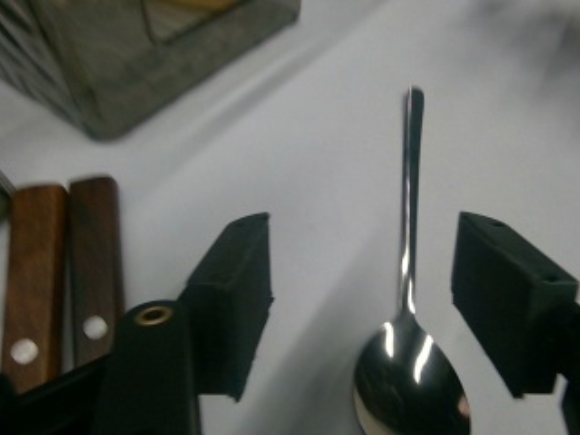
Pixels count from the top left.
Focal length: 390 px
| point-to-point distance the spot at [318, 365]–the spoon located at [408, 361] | 3 centimetres |
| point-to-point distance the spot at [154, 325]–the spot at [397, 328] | 10 centimetres |
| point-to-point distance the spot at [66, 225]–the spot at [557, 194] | 22 centimetres |
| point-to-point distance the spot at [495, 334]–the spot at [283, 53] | 20 centimetres |
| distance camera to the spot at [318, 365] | 13 centimetres |
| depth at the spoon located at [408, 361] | 13 centimetres |
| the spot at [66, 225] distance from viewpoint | 14 centimetres |
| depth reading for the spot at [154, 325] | 6 centimetres |
